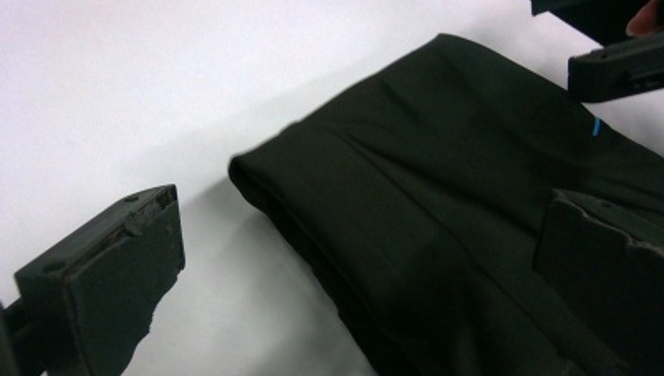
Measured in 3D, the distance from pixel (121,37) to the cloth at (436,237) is seventeen centimetres.
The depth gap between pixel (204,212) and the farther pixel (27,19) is two centimetres.
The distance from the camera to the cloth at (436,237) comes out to sixteen centimetres.
